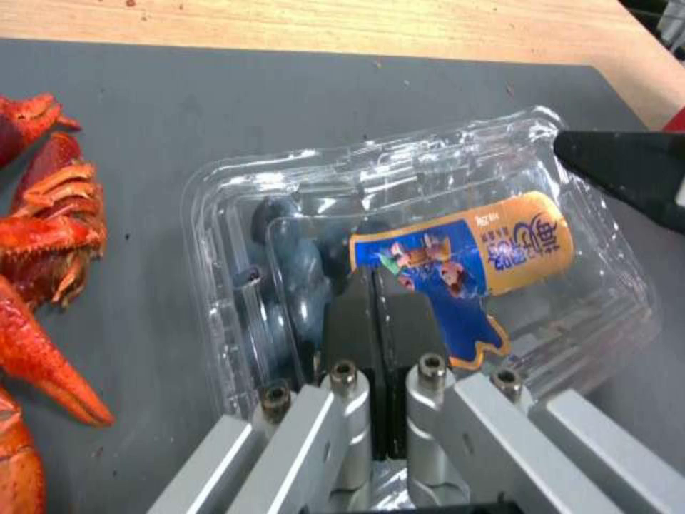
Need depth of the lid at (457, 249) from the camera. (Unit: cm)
In this image, the depth of the lid at (457, 249) is roughly 17.1 centimetres.

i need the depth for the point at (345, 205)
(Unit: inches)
The z-distance from the camera to the point at (345, 205) is 7.4 inches.

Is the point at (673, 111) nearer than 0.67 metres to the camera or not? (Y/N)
Y

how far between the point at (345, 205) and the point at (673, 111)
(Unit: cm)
The distance separating the point at (345, 205) and the point at (673, 111) is roughly 46.6 centimetres.

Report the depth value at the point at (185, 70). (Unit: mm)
The estimated depth of the point at (185, 70) from the camera is 201 millimetres.

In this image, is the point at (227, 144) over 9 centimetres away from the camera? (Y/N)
Y

